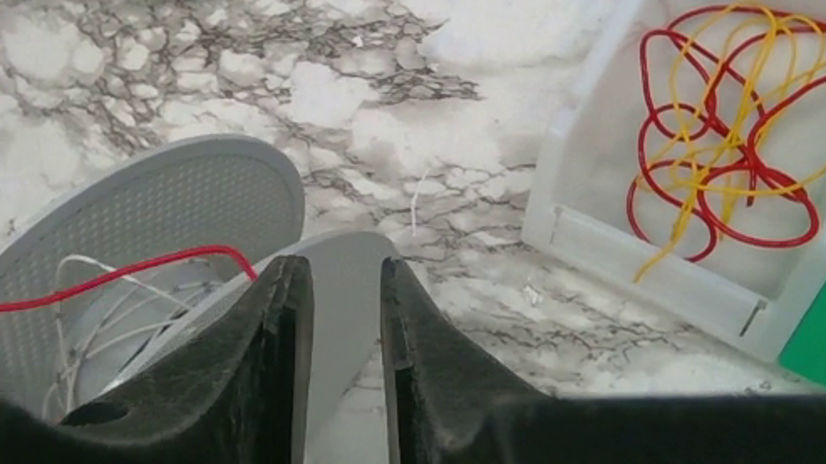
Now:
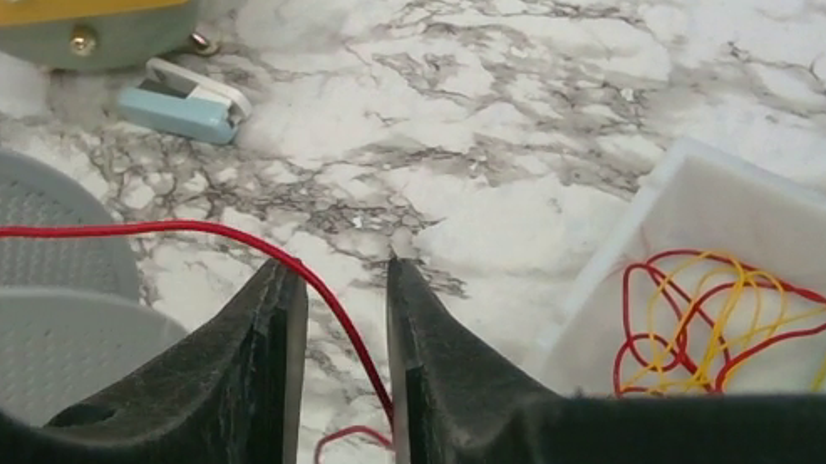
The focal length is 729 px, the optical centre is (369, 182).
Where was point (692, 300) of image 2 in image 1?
[720, 60]
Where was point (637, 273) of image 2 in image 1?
[656, 41]
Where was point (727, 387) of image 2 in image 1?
[762, 147]
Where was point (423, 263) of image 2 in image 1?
[432, 75]
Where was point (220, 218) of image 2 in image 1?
[219, 63]
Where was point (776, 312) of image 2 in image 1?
[814, 56]
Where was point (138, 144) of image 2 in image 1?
[122, 3]
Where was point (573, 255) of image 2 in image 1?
[589, 34]
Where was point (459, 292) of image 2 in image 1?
[473, 94]
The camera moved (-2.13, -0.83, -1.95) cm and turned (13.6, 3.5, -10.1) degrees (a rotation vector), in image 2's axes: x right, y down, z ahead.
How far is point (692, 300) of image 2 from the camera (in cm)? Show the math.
In image 1: (720, 60)
Lens distortion: small
Corrected for the turn = (720, 60) rotated by (-13.6, -3.5, 10.1) degrees = (667, 292)
Shift in x = 667 − 692 = -25 px
Pixels from centre = 667 − 369 = 298 px
Depth = (focal length × move right − pixels from centre × move ahead) ÷ shift = (729 × (-2.13) − 298 × (-1.95)) ÷ (-25) = (-1552.77 − (-581.1)) ÷ (-25) = -971.67 ÷ (-25) = 38.9 cm
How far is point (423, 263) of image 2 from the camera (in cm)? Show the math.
In image 1: (432, 75)
Lens distortion: small
Corrected for the turn = (432, 75) rotated by (-13.6, -3.5, 10.1) degrees = (390, 257)
Shift in x = 390 − 423 = -33 px
Pixels from centre = 390 − 369 = 21 px
Depth = (focal length × move right − pixels from centre × move ahead) ÷ shift = (729 × (-2.13) − 21 × (-1.95)) ÷ (-33) = (-1552.77 − (-40.95)) ÷ (-33) = -1511.82 ÷ (-33) = 45.8 cm
